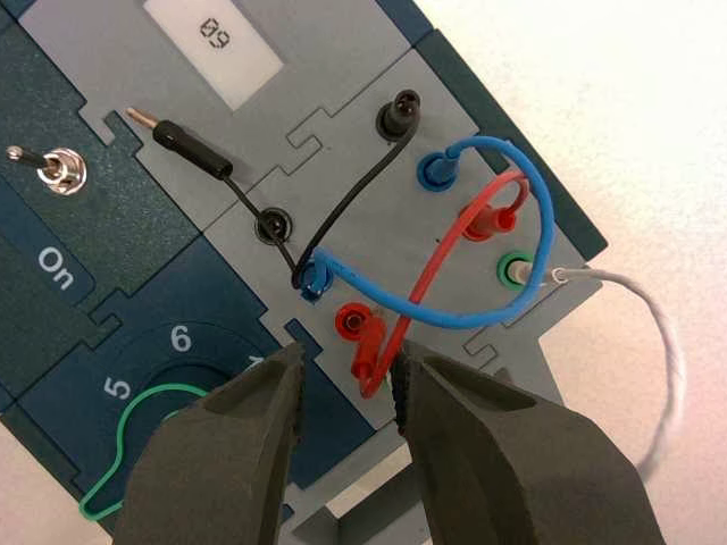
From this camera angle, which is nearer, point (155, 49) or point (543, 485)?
point (543, 485)

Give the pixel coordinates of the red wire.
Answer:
[434,267]

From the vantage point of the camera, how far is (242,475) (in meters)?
0.070

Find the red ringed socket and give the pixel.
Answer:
[351,319]

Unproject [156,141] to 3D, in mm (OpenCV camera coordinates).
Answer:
(-71, -45, 159)

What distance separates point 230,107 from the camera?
169 mm

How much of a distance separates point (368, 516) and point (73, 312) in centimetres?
14.3

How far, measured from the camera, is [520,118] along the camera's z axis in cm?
26.2

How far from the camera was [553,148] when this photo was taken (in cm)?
26.6

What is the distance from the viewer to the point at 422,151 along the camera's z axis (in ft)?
0.573

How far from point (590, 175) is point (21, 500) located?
0.374 m

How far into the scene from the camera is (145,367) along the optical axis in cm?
17.6

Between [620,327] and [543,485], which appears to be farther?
[620,327]

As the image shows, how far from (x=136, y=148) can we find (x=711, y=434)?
0.332 metres

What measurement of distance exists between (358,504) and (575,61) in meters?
0.245

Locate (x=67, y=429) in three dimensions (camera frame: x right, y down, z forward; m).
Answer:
(-0.114, 0.061, 0.177)

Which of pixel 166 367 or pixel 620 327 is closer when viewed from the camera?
pixel 166 367

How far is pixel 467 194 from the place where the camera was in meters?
0.178

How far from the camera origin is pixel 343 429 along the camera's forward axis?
18.4 cm
